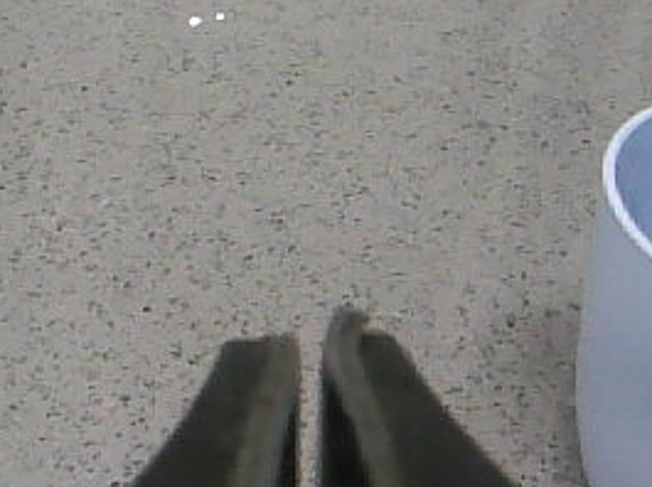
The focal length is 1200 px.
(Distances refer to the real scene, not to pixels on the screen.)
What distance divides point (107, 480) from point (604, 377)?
0.137 m

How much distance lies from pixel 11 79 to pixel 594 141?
0.748 ft

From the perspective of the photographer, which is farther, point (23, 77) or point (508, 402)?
point (23, 77)

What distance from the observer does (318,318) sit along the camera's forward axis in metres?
0.386

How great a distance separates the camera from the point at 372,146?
0.450 meters

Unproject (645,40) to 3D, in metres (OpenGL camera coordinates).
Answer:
(0.136, 0.086, -0.511)

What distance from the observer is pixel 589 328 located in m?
0.300

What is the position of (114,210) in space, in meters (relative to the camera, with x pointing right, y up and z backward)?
(-0.073, 0.012, -0.418)

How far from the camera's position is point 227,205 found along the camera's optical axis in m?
0.423

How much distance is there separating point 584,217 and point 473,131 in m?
0.058

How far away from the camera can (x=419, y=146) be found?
0.451 metres

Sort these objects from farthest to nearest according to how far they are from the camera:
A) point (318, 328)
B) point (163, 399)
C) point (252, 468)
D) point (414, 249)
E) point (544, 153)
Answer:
point (544, 153)
point (414, 249)
point (318, 328)
point (163, 399)
point (252, 468)

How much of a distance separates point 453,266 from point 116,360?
0.115 m

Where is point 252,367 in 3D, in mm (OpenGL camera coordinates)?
(-7, -11, -111)

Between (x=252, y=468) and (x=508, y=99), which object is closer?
(x=252, y=468)

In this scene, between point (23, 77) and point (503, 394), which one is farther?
point (23, 77)

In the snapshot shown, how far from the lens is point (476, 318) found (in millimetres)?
389

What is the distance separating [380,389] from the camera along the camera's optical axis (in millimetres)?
104

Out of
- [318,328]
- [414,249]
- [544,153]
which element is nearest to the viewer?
[318,328]

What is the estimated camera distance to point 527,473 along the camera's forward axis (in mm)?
347

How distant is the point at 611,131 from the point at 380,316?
13.7 cm

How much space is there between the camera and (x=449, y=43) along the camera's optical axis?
503 millimetres

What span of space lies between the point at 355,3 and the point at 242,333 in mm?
200
